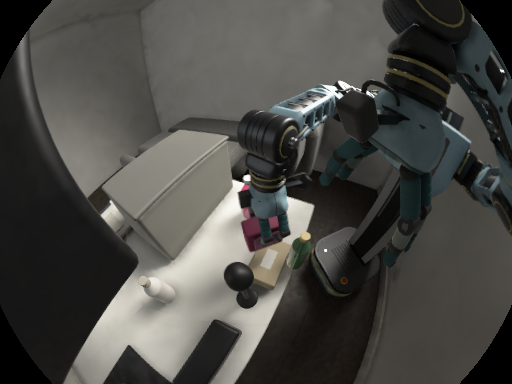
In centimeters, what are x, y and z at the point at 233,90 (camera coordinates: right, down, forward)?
(-27.4, -123.7, 178.7)

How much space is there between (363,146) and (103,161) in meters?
3.189

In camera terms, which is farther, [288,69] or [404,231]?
[288,69]

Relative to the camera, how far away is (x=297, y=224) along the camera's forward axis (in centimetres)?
58.1

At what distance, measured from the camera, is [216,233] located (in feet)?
1.840

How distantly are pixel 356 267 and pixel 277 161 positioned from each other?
106.3cm

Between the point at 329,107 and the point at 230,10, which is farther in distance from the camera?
the point at 230,10

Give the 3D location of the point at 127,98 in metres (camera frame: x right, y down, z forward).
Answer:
(-2.152, -1.566, 1.933)

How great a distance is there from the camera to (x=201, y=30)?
51.82 inches

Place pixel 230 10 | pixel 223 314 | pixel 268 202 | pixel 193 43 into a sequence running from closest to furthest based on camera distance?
pixel 268 202
pixel 223 314
pixel 230 10
pixel 193 43

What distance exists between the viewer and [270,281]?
39.3 centimetres

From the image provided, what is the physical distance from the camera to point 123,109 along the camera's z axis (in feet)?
6.413

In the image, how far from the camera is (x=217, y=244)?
530 mm

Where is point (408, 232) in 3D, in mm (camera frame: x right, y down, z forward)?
(127, 34, 97)

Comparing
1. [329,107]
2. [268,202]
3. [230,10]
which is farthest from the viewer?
[230,10]

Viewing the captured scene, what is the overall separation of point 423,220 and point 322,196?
1.687 m

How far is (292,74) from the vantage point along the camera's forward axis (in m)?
1.396

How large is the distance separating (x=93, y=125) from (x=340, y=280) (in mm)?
3436

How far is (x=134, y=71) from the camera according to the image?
1.795 meters

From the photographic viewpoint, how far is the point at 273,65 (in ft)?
4.605

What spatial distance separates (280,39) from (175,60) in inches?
61.89

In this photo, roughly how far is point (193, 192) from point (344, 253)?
100.8 cm

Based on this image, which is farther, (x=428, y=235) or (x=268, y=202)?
(x=428, y=235)
